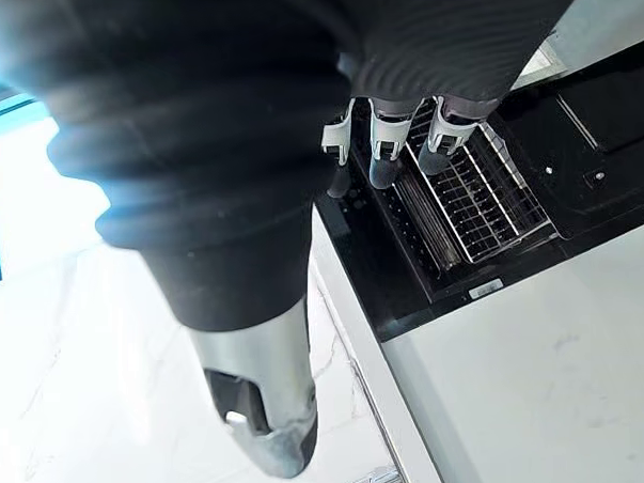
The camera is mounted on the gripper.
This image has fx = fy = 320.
[INFO] farther of the spot at <56, 71> and the spot at <466, 356>: The spot at <466, 356>
[INFO] the spot at <552, 316> range from camera: 58.8 centimeters
[INFO] Euclidean distance the spot at <491, 282> to the spot at <466, 356>: 14.3 centimeters
[INFO] real distance the spot at <361, 8> to the spot at <56, 71>: 5.3 centimeters
